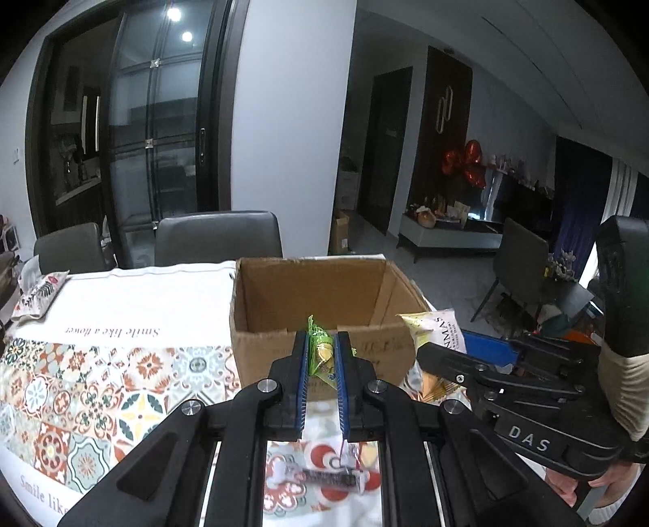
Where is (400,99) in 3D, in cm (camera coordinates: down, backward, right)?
(-200.4, -222.4, 89.5)

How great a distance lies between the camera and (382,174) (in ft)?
9.363

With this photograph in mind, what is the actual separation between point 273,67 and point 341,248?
47.00 inches

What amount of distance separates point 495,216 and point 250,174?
3.234 metres

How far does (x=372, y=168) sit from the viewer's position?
3.062m

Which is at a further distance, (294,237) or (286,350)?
(294,237)

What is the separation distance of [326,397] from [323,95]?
53.25 inches

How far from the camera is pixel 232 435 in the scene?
5.4 centimetres

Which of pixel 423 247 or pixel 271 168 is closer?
pixel 271 168

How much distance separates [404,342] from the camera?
275 mm

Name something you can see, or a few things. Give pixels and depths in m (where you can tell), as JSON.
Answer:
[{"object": "desk", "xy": [121, 307], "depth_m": 0.420}, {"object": "green candy", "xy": [319, 350]}]

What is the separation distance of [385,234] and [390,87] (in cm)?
190.6

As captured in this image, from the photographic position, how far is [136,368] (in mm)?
309

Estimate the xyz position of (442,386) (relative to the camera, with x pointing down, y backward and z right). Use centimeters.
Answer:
(7.6, -14.6, 8.4)

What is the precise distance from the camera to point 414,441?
0.053 metres

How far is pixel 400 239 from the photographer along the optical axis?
101.98 inches

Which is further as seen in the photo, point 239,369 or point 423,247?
point 423,247

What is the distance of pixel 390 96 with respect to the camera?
7.829 ft
